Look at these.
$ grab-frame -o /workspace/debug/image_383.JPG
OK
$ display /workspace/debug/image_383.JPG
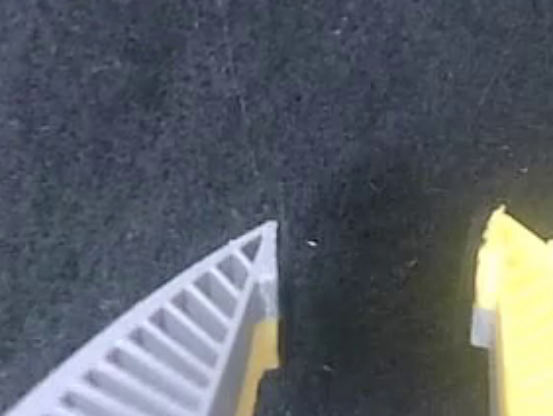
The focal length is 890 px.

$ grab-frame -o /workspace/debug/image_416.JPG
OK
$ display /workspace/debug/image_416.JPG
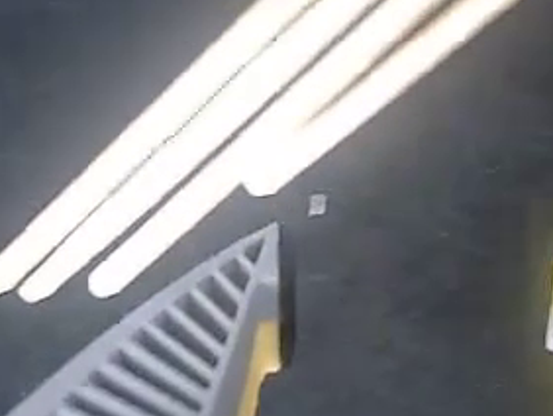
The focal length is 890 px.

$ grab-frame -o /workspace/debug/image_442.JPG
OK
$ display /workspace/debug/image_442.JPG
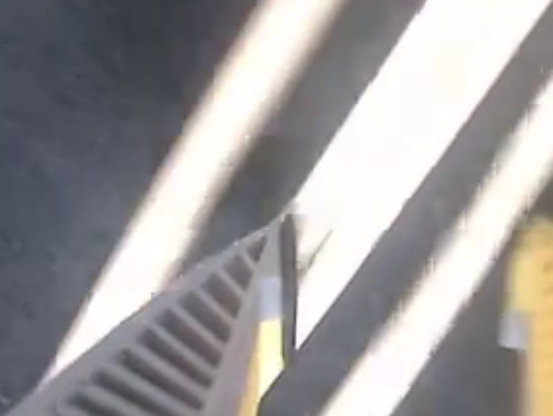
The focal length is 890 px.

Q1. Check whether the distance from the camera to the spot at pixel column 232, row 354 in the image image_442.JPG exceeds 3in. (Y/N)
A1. Y

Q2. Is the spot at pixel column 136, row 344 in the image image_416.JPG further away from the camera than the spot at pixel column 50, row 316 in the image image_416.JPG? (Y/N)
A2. N

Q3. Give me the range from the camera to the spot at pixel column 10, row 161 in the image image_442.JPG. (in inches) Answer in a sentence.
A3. The spot at pixel column 10, row 161 in the image image_442.JPG sits 4.9in from the camera.

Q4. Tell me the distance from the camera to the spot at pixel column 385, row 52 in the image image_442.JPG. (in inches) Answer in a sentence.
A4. The camera sees the spot at pixel column 385, row 52 in the image image_442.JPG at a depth of 4.4in.

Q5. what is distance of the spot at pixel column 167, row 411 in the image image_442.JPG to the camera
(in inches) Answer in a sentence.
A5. The camera's distance to the spot at pixel column 167, row 411 in the image image_442.JPG comes out to 3.8in.

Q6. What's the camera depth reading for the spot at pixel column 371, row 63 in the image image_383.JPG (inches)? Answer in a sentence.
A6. From the lens, the spot at pixel column 371, row 63 in the image image_383.JPG is about 5.5in away.

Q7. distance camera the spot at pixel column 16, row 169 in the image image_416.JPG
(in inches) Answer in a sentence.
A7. From where the picture was taken, the spot at pixel column 16, row 169 in the image image_416.JPG is about 6.8in away.

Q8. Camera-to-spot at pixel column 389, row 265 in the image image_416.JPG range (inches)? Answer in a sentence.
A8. The camera's distance to the spot at pixel column 389, row 265 in the image image_416.JPG comes out to 6.6in.

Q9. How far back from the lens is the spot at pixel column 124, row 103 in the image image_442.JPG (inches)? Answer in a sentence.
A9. The z-distance from the camera to the spot at pixel column 124, row 103 in the image image_442.JPG is 4.7in.

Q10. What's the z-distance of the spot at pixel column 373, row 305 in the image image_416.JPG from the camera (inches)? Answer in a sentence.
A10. The photo places the spot at pixel column 373, row 305 in the image image_416.JPG at a depth of 6.7in.

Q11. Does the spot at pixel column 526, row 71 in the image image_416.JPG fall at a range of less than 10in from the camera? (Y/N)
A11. Y

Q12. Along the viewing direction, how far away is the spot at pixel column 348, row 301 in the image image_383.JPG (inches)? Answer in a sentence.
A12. As far as I can tell, the spot at pixel column 348, row 301 in the image image_383.JPG is 5.7in from the camera.

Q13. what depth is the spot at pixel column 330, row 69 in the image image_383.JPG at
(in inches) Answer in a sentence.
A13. The depth at the spot at pixel column 330, row 69 in the image image_383.JPG is 5.5in.

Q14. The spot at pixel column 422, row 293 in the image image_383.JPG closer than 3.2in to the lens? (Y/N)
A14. N

